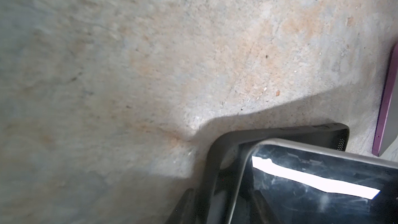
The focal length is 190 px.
What lateral correction lines the TCP up with the purple-edged phone located at 396,92? Round it.
Right: 0.21 meters
What forward advance puts the fingertips level with the purple-edged phone located at 396,92? Round it.
0.14 meters
